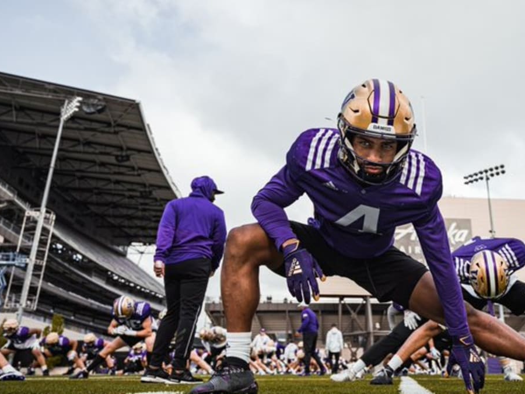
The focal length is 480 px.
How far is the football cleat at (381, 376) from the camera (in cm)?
563.7
